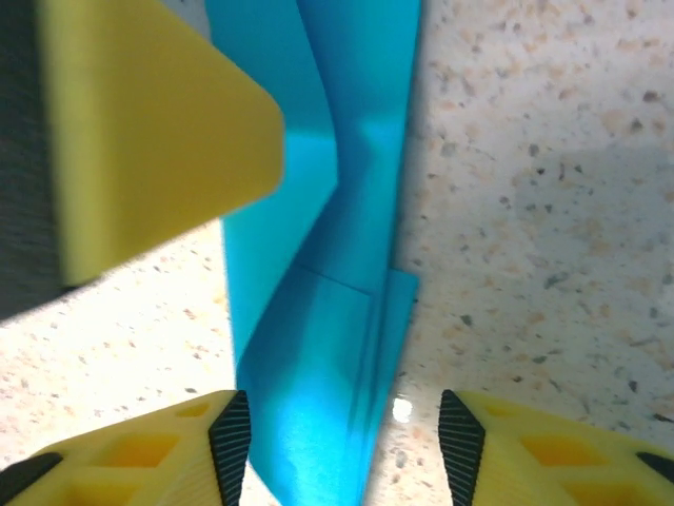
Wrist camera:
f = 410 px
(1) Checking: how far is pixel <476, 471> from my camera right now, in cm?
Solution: 7.1 cm
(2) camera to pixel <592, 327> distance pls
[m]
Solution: 0.086 m
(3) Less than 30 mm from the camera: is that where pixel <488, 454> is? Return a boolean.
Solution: false
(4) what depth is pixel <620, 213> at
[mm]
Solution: 81 mm
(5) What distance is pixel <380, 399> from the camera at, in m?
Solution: 0.111 m
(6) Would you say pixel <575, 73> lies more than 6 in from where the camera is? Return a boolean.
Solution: false
